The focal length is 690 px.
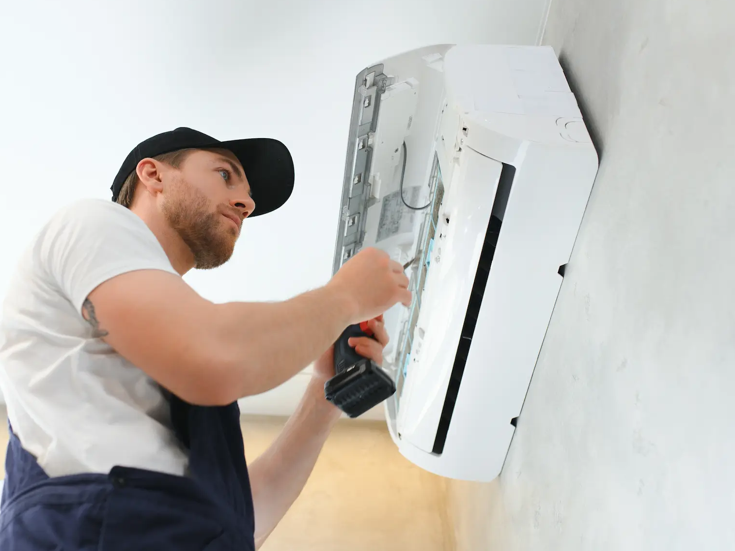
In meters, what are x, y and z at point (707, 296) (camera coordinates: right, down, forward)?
(0.36, 0.02, 0.75)

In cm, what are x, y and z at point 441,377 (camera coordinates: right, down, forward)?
(14, 20, 136)

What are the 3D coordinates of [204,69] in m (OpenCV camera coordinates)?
(-0.39, -0.49, 1.61)

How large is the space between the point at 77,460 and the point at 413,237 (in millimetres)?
932

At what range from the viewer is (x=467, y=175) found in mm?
1153

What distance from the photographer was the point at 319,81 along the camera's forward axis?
164 centimetres

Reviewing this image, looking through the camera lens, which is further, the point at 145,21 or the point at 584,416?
the point at 145,21

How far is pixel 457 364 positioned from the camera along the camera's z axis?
1.34m

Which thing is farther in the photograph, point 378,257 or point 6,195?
point 6,195

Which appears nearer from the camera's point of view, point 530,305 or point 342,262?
point 530,305

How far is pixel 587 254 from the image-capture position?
1.11 meters

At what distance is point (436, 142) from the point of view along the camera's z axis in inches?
55.4

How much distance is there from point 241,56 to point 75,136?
19.2 inches

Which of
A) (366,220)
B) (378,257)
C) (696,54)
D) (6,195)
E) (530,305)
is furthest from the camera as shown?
(6,195)

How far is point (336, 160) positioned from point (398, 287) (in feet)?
2.73

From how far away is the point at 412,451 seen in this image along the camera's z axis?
1.50 meters

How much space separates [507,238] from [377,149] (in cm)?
39

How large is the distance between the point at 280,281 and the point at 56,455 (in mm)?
1184

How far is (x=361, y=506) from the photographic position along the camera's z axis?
2090 millimetres

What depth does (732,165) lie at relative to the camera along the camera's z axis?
72 cm

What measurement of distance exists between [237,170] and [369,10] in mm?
556

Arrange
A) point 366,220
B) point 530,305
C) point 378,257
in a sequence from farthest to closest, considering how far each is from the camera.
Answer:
point 366,220 → point 530,305 → point 378,257

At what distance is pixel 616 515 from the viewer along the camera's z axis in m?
0.93
